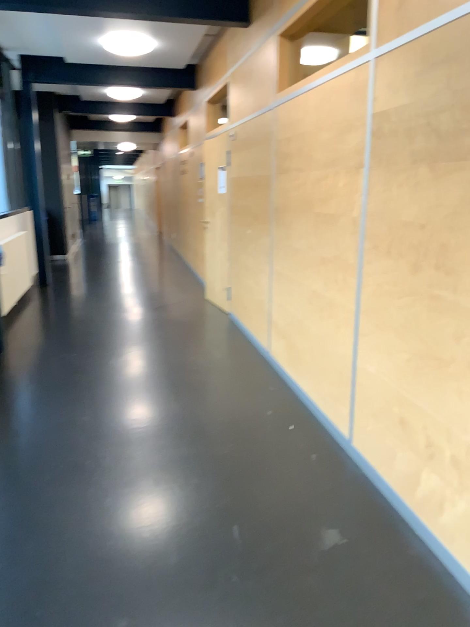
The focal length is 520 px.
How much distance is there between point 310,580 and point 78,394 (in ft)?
7.47

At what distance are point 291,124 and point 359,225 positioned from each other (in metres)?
1.45

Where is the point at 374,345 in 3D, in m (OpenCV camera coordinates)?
(0.69, 0.19, 2.54)

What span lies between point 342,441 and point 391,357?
788mm

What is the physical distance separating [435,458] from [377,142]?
4.63 ft

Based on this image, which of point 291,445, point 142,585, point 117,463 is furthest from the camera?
point 291,445

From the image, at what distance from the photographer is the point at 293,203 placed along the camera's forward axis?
3553 mm

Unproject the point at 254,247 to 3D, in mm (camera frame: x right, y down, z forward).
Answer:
(174, -500, 4383)

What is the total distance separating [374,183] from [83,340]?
3.40m

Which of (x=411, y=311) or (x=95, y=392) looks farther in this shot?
(x=95, y=392)

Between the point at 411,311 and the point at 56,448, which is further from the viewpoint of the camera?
the point at 56,448

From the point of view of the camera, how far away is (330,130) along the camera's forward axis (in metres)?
3.02

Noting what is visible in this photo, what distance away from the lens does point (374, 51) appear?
7.41 ft

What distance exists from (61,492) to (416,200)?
2.14m

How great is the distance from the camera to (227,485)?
8.61 ft

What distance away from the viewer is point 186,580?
1.98 meters

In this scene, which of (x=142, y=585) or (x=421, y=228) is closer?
(x=142, y=585)

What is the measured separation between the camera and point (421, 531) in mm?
2166

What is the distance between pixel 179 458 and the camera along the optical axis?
288cm

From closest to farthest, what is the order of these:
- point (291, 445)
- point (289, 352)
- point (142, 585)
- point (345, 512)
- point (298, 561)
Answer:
point (142, 585), point (298, 561), point (345, 512), point (291, 445), point (289, 352)

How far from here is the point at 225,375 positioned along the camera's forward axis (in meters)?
4.10

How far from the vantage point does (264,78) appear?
154 inches

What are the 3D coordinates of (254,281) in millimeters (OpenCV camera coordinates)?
(176, -213, 4441)
